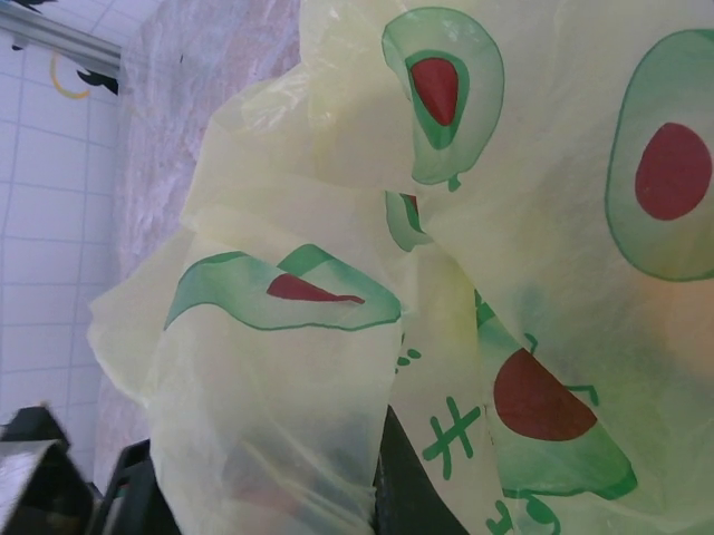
How far into the scene is pixel (586, 324), counting from the camera?
0.177 m
Is pixel (5, 315) out past 1 m from the camera?
no
Depth reading at pixel (103, 146)?
0.753 m
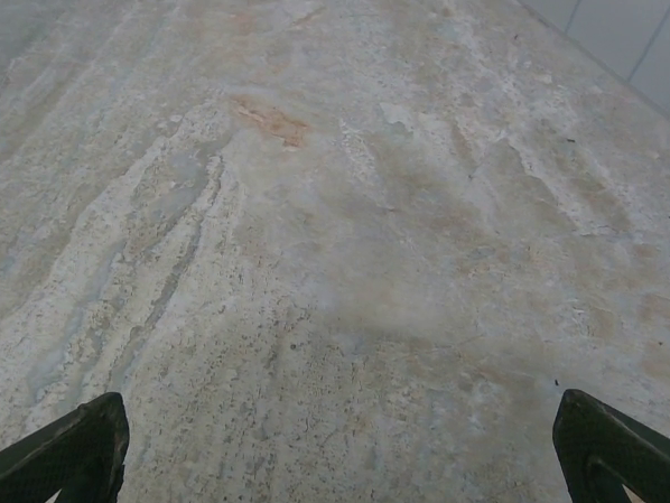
How far into the scene is pixel (651, 318), counting from the camera?
0.150 m
Is pixel (17, 488) out past 0.026 m from the camera?
yes
Depth reading at pixel (126, 263)?
0.170 m
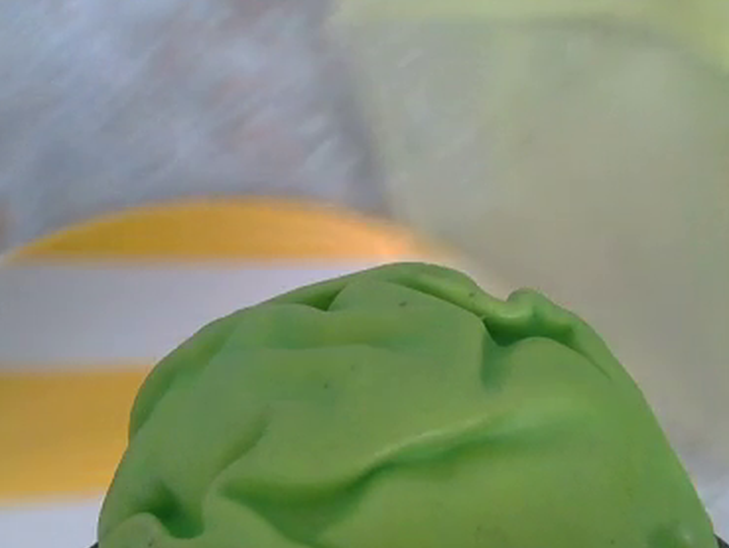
How far into the scene is pixel (617, 543), counting from the camera?
0.072 m
Is pixel (373, 511) out past 0.03 m from the camera?
yes
Depth reading at pixel (381, 172)?
0.257 m
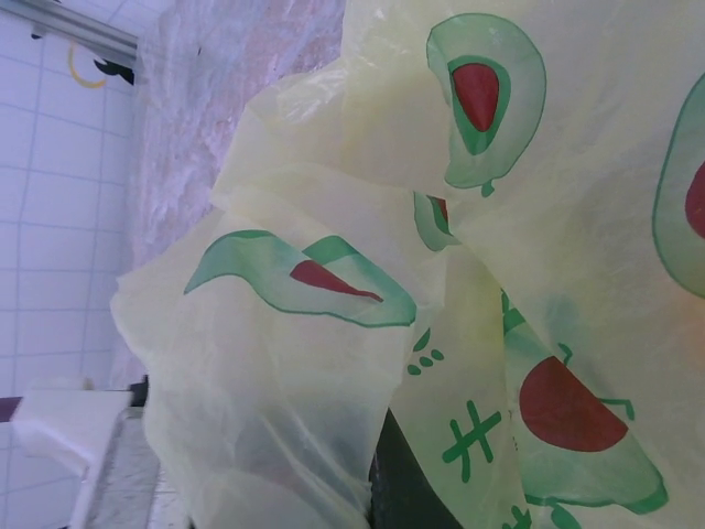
How far into the scene is pixel (237, 78), counting from the camera?
0.449 m
Is pixel (32, 292) out past 1 m from the camera?
no
Depth reading at pixel (241, 47)?
0.446 m
